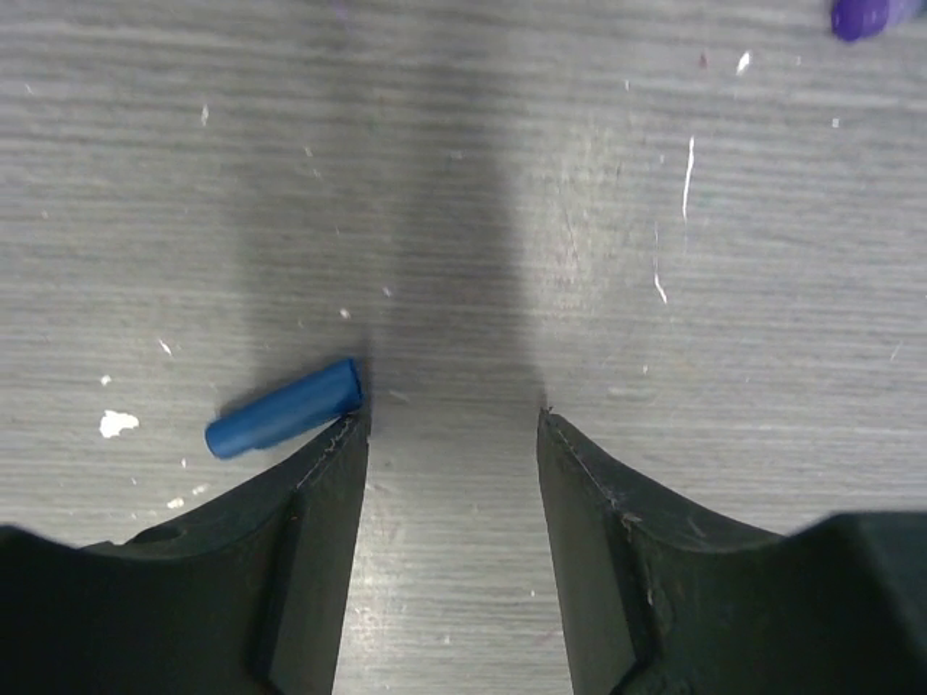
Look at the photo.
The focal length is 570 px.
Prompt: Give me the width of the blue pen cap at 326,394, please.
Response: 12 millimetres

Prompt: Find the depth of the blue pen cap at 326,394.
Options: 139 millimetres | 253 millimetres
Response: 139 millimetres

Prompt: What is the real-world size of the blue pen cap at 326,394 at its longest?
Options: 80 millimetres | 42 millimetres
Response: 42 millimetres

